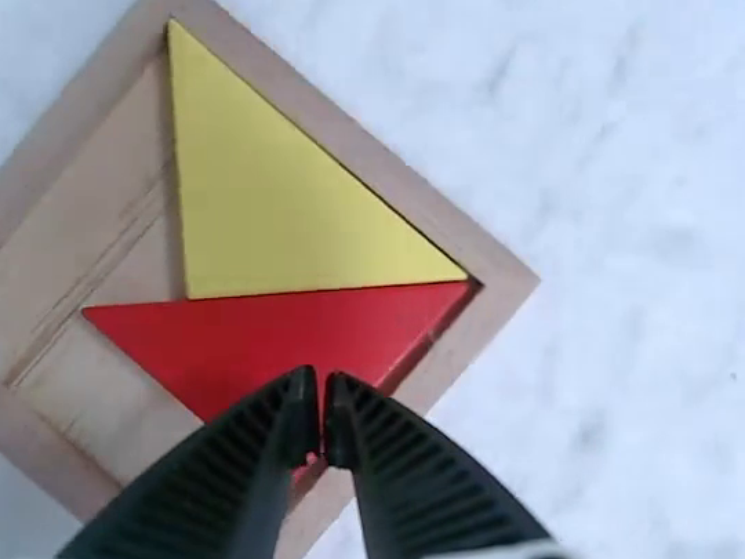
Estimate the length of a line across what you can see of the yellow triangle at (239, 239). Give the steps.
Actual size ≈ 5.4 cm
Endpoints: (190, 296), (319, 147)
Size in the image = √((319 - 190)² + (296 - 147)²) = 197 px
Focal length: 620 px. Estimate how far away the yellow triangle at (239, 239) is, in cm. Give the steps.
Depth = focal length · actual size / size in the image = 620 · 5.4 / 197 = 17.0 cm
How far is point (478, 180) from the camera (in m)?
0.176
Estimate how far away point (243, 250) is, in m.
0.170
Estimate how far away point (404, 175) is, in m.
0.173
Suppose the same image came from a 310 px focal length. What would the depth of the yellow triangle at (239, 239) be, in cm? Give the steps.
Depth = focal length · actual size / size in the image = 310 · 5.4 / 197 = 8.5 cm
